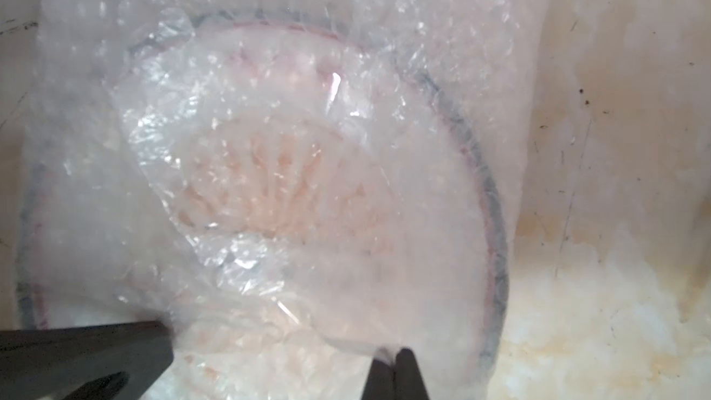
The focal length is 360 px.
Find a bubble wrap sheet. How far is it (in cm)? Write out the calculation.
Location: (295, 7)
Opposite edges: (28, 173), (523, 173)
Size in pixels = 523 - 28 = 495 px
True size ≈ 20.6 cm
Distance = focal length · true size / size in pixels = 360 · 20.6 / 495 = 15.0 cm
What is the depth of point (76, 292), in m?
0.15
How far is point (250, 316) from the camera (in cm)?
14.6
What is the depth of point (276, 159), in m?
0.14
